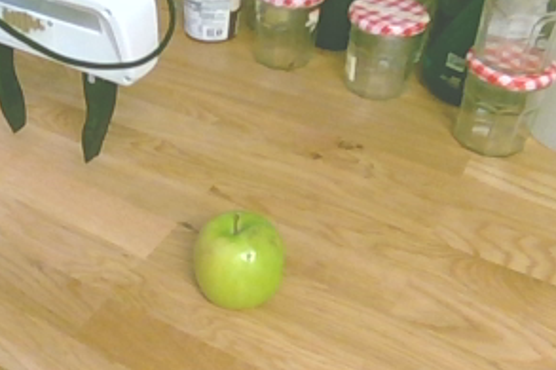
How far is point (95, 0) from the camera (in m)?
0.527
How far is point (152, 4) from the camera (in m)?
0.554
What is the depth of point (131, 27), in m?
0.537
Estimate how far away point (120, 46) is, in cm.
54.4
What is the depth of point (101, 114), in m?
0.622
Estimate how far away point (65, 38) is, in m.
0.575
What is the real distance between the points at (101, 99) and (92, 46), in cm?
5.6
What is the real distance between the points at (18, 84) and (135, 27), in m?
0.169
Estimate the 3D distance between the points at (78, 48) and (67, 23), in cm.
2.0
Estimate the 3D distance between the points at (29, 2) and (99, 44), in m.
0.070
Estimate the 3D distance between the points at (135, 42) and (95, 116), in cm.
9.2
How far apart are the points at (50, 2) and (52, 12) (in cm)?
0.7
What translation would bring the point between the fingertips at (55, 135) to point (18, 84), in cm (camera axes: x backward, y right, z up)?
0.8, -3.3, 4.5
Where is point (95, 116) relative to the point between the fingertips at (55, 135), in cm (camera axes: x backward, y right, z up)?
5.9, 4.2, 1.2
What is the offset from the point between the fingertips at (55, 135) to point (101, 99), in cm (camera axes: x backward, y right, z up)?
6.6, 4.7, 2.6
